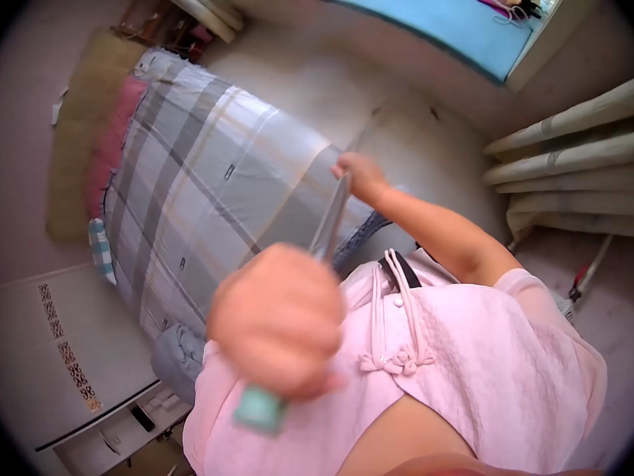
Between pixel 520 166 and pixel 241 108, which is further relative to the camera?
pixel 241 108

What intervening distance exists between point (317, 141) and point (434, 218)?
0.571m

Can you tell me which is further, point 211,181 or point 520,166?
point 211,181

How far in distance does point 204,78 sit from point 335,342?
1.360 metres

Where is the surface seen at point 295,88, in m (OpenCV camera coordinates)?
(-0.145, -0.964, 1.354)

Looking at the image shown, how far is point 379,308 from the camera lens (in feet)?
0.809

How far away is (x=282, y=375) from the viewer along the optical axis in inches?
3.50

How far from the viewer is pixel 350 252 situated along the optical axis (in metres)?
0.815

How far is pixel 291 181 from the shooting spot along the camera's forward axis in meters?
0.831

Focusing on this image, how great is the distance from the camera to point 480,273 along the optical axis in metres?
0.276

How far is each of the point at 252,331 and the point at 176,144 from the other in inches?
51.71

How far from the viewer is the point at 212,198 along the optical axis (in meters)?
1.006

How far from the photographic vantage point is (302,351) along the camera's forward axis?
0.310ft

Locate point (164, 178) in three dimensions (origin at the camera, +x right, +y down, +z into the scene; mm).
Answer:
(-852, -325, 1129)

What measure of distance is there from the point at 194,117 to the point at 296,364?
1259 millimetres

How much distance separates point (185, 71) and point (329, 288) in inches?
58.86

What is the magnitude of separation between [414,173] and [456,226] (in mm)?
1057

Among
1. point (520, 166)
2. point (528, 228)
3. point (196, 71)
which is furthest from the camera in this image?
point (196, 71)

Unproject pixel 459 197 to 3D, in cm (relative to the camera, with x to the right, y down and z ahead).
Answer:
(78.4, -21.8, 116.5)

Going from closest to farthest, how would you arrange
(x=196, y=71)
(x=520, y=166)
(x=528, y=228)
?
(x=520, y=166) → (x=528, y=228) → (x=196, y=71)

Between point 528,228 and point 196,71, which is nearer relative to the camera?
point 528,228

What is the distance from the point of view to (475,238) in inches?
11.44

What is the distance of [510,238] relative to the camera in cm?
89.6
